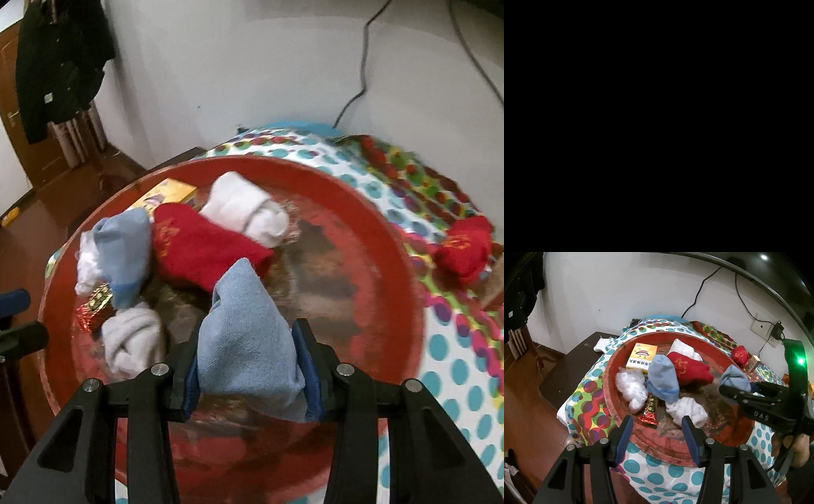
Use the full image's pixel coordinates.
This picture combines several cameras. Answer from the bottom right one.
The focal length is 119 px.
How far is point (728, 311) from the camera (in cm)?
33.3
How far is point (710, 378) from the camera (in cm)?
20.7
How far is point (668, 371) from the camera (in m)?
0.173
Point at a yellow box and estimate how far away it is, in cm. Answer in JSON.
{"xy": [641, 356], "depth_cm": 23.5}
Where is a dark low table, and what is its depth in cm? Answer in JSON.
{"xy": [568, 364], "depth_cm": 42.7}
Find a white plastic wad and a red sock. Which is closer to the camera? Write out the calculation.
White plastic wad: at (632, 387), depth ≈ 17.8 cm
Red sock: at (690, 370), depth ≈ 20.4 cm
Compare the depths: 17.8 < 20.4
Closer to the camera: white plastic wad
